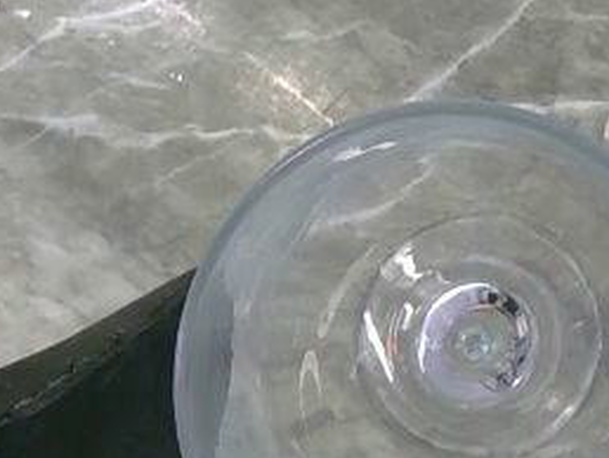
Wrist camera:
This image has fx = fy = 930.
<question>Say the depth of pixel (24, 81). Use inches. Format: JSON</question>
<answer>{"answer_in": 12.7}</answer>
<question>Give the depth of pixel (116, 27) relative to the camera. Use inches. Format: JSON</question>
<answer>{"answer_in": 12.6}</answer>
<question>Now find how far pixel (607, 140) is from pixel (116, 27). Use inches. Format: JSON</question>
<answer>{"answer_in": 6.5}</answer>
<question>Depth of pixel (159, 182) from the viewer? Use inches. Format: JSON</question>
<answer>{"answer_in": 12.4}</answer>
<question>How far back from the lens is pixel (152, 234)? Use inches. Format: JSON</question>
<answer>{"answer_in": 12.4}</answer>
